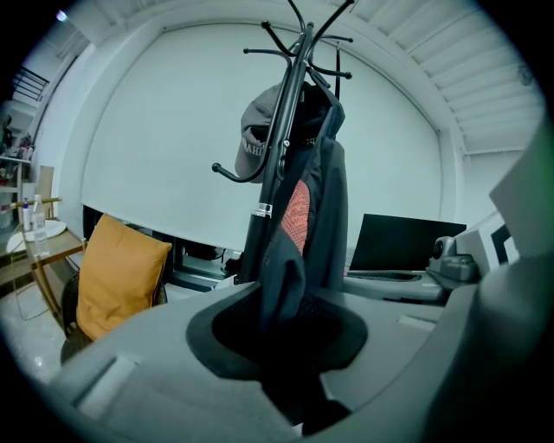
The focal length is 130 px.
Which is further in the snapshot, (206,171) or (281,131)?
(206,171)

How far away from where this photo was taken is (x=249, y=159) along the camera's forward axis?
0.980 feet

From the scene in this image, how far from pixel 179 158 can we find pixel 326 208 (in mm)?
725

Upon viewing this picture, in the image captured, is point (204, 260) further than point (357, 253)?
Yes

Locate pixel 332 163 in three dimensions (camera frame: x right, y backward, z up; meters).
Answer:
(0.053, -0.113, 0.053)

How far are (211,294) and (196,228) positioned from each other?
1.988 ft

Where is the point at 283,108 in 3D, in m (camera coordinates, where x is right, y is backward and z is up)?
(0.013, -0.210, 0.218)

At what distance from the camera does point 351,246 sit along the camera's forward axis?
0.714 meters

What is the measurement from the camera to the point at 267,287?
0.279ft

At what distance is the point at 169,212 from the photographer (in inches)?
21.22

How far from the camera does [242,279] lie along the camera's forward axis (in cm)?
24.7

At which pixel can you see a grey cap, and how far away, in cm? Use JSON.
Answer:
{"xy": [251, 149], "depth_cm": 26.4}

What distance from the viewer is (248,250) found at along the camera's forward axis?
240 mm

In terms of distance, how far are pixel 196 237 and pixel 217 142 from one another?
18.67 inches

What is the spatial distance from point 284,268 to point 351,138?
890 mm

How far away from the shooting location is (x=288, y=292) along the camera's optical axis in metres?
0.085

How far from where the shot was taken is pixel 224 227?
1.949 feet

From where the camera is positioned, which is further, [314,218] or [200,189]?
[200,189]

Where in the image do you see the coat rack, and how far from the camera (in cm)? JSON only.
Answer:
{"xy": [281, 130], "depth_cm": 20.9}
